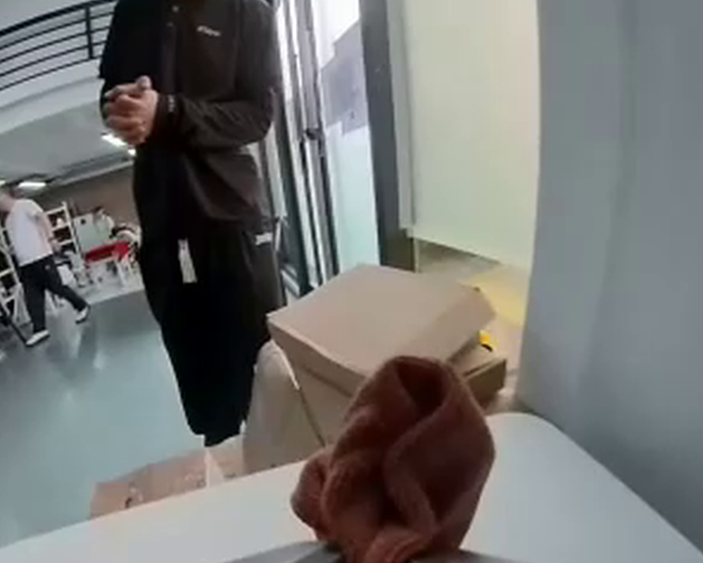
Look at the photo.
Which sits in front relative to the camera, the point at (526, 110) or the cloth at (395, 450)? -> the cloth at (395, 450)
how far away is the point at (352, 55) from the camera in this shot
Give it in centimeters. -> approx. 134.0 centimeters
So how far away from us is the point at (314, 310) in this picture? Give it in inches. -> approx. 19.8 inches
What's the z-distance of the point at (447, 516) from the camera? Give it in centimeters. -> approx. 8.5 centimeters
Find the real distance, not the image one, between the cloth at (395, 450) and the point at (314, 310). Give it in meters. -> approx. 0.417 meters
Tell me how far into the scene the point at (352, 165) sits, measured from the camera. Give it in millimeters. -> approx. 1573 millimeters
